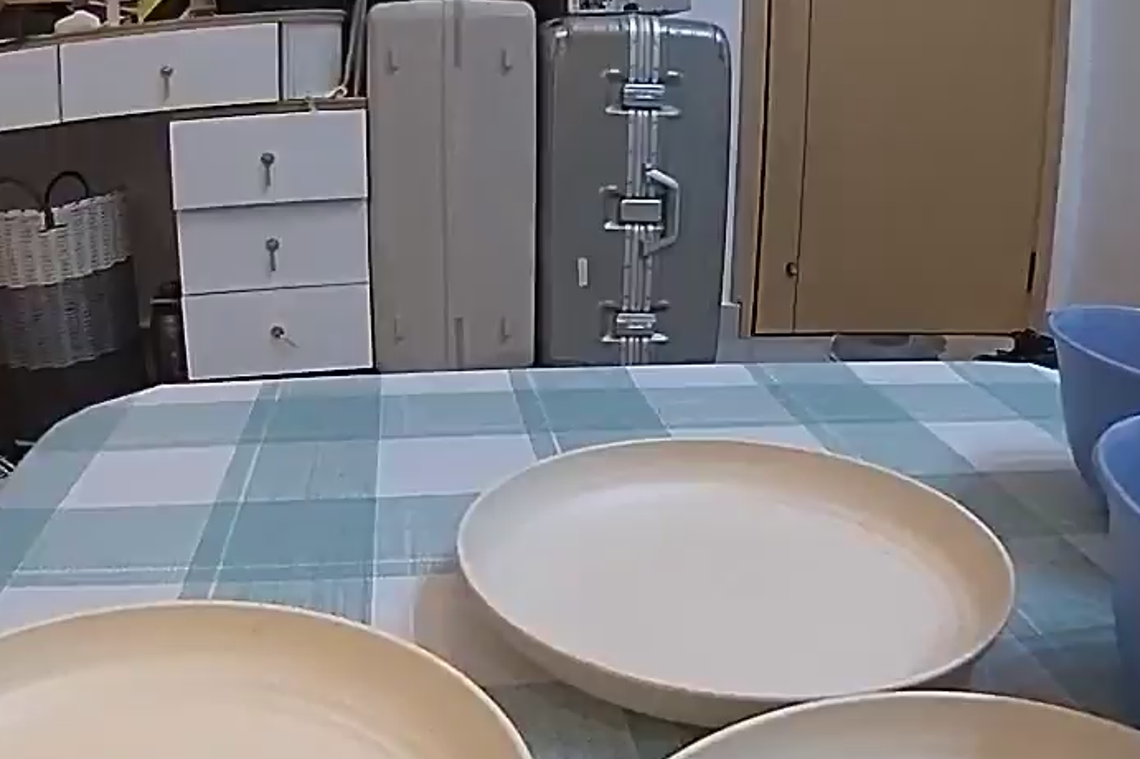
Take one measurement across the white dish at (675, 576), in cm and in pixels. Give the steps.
True size ~ 23.3 cm
Opposite edges: (467, 581), (1013, 581)
Apparent size = 1013 - 467 = 546 px
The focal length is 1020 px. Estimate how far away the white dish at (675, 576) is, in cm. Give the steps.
Depth = focal length * true size / apparent size = 1020 * 23.3 / 546 = 43.5 cm
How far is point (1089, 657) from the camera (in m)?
0.399
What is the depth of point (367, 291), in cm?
217.9
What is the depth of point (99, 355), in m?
2.164
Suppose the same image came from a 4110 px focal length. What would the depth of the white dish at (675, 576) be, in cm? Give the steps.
Depth = focal length * true size / apparent size = 4110 * 23.3 / 546 = 175.4 cm
